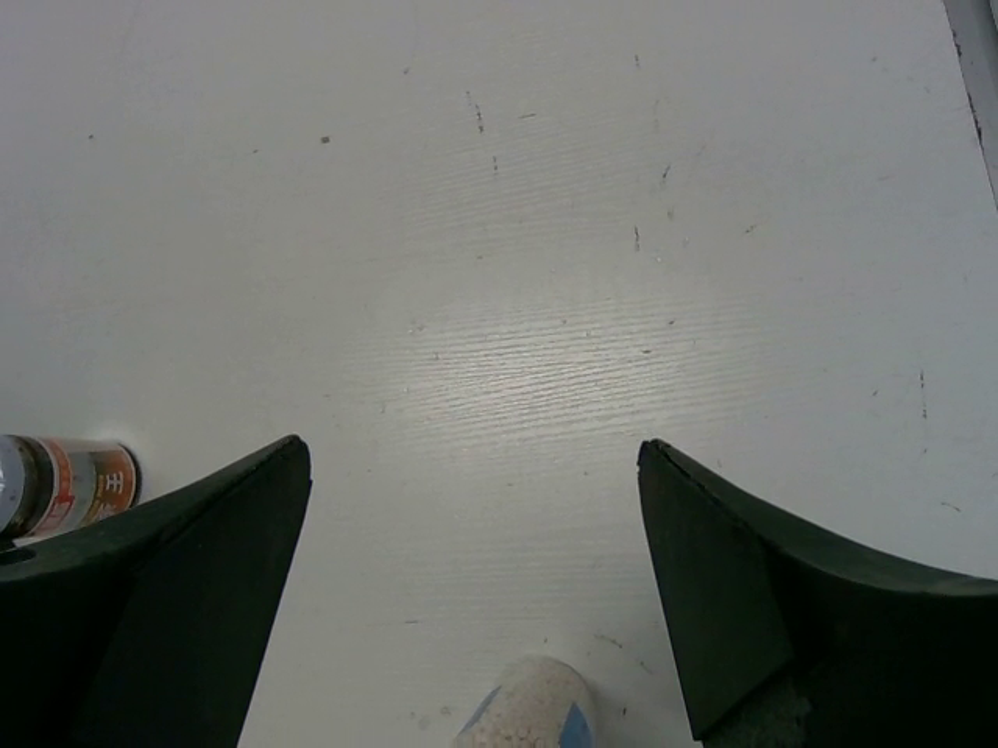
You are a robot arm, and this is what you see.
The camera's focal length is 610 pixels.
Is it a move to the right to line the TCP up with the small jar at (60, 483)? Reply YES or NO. NO
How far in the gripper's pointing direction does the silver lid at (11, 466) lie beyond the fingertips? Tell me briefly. 9.1 cm more.
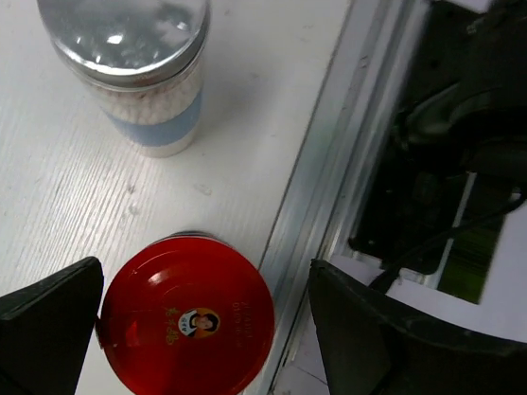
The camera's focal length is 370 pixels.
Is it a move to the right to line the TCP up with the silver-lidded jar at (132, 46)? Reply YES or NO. NO
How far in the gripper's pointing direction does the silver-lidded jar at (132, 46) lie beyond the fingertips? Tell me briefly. 4.1 cm more.
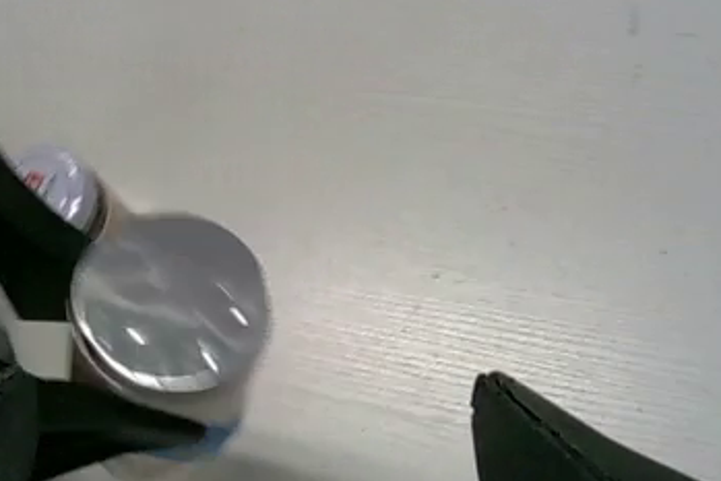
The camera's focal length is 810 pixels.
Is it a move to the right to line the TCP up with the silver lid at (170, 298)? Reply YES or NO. NO
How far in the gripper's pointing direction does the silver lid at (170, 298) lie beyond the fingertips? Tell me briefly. 6.8 cm more.
